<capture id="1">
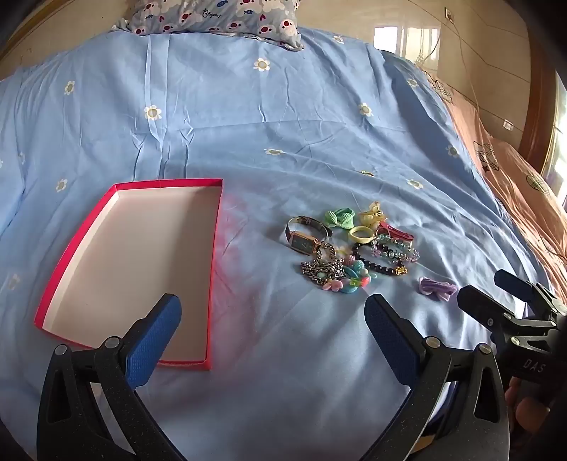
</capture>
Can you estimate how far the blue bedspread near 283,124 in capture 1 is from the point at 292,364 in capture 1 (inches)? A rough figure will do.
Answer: 21
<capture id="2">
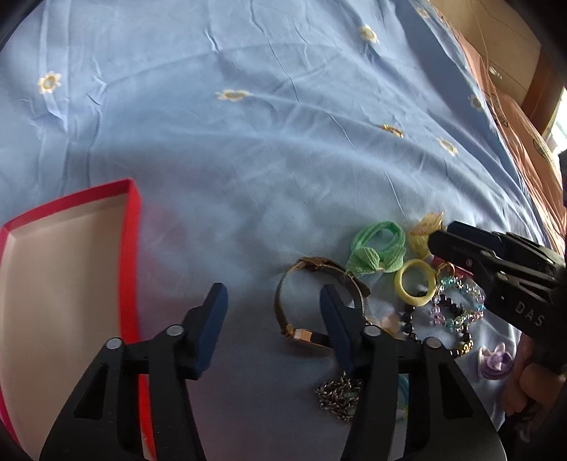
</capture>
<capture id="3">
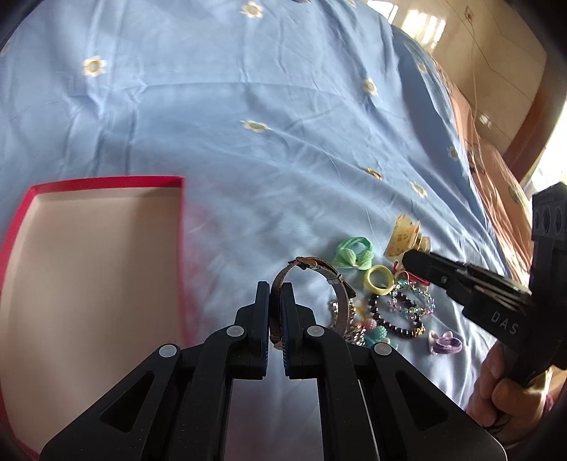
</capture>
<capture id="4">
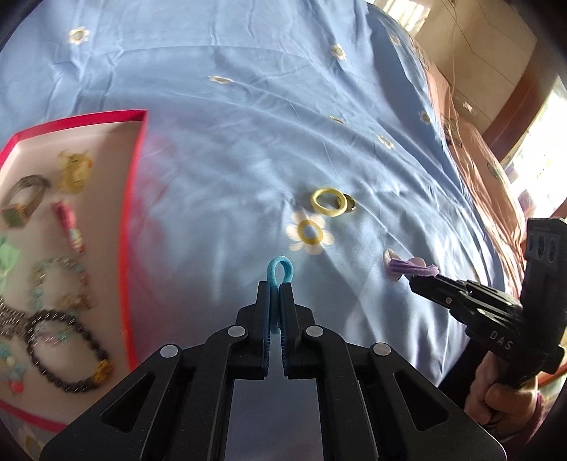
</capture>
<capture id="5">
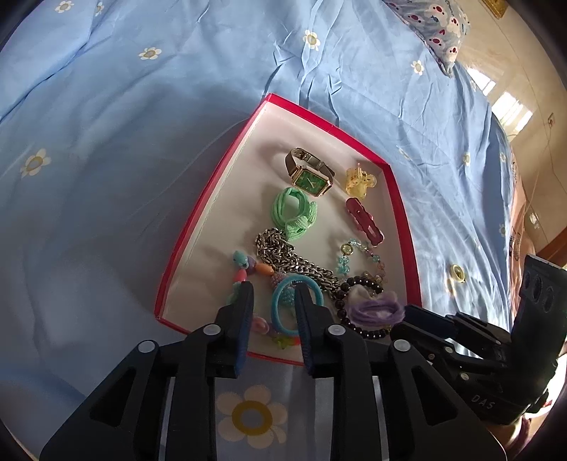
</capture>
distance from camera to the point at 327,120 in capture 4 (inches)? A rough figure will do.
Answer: 12
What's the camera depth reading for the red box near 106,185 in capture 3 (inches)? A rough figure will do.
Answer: 7
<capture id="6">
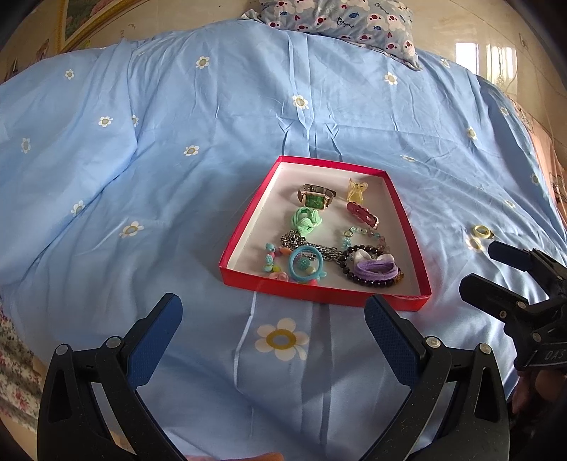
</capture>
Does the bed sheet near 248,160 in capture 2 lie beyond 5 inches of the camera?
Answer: yes
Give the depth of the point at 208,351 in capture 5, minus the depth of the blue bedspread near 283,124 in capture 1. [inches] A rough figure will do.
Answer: -18
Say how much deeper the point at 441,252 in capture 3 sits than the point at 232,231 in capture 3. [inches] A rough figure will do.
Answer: 2
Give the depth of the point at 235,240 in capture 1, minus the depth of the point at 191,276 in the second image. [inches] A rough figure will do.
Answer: 5
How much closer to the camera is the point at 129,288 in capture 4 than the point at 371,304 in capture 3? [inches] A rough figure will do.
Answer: 3
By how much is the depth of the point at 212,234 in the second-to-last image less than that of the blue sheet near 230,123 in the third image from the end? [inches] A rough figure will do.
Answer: 3
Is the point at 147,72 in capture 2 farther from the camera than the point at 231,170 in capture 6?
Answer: no
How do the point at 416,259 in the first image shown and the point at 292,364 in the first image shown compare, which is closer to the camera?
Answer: point at 292,364 in the first image shown
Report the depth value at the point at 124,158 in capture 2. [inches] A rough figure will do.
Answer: 7
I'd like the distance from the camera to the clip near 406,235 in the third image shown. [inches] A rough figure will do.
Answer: 6
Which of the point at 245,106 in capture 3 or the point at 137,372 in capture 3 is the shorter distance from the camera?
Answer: point at 137,372 in capture 3
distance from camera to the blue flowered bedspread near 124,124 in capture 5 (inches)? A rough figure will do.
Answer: 7
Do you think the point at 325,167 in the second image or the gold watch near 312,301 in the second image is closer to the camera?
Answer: gold watch near 312,301 in the second image
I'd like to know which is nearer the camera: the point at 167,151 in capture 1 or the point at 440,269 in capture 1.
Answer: point at 440,269 in capture 1
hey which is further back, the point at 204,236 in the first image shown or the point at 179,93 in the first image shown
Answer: point at 179,93 in the first image shown
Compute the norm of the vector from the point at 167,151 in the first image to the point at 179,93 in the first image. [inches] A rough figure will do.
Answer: 6
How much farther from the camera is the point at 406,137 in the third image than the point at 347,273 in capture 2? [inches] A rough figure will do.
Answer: 13
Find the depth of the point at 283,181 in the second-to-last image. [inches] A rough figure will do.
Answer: 8
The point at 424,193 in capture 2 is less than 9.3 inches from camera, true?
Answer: yes
